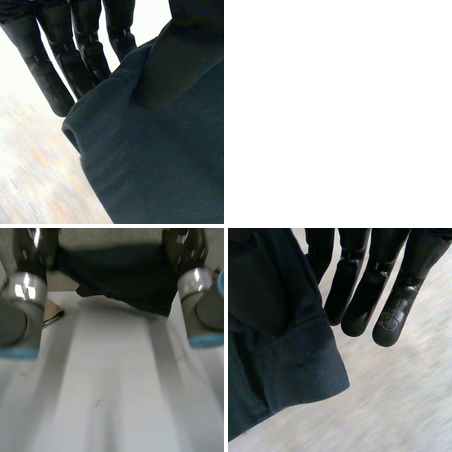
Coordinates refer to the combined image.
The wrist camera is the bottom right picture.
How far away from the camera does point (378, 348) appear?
1.885 ft

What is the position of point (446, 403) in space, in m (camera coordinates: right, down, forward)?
(0.291, 0.174, 0.563)

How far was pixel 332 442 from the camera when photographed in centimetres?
50.8

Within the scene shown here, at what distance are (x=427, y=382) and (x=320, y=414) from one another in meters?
0.307

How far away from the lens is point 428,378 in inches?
22.55

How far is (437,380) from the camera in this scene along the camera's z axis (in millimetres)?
574

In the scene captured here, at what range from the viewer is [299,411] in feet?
1.685

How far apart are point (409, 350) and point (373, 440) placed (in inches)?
10.39

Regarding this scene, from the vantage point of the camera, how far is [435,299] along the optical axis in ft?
2.046

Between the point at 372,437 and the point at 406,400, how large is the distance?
135 mm

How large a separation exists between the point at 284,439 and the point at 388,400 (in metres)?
0.293

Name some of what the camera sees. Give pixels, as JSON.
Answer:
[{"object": "stitched cuff", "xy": [311, 368]}]

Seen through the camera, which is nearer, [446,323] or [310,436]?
[310,436]

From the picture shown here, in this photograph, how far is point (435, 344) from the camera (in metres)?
0.596

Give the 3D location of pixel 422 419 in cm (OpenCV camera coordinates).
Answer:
(22.1, 21.5, 54.7)

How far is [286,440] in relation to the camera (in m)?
0.495

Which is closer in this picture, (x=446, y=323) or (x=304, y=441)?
(x=304, y=441)
